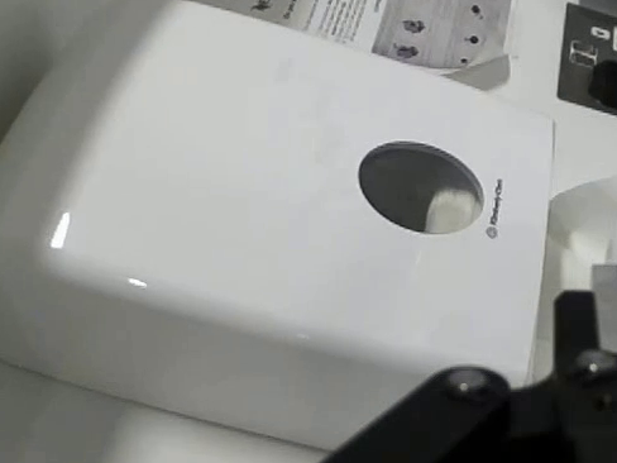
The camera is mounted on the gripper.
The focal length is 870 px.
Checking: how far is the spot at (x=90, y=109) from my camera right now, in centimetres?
About 55.4 centimetres from the camera.
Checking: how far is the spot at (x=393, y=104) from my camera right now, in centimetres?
About 58.8 centimetres from the camera.
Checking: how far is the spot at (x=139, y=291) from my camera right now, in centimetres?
About 50.3 centimetres from the camera.
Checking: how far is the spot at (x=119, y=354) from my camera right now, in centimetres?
About 54.6 centimetres from the camera.
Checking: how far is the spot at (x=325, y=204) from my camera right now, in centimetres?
About 53.4 centimetres from the camera.
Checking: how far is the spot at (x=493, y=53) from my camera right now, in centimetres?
About 82.0 centimetres from the camera.
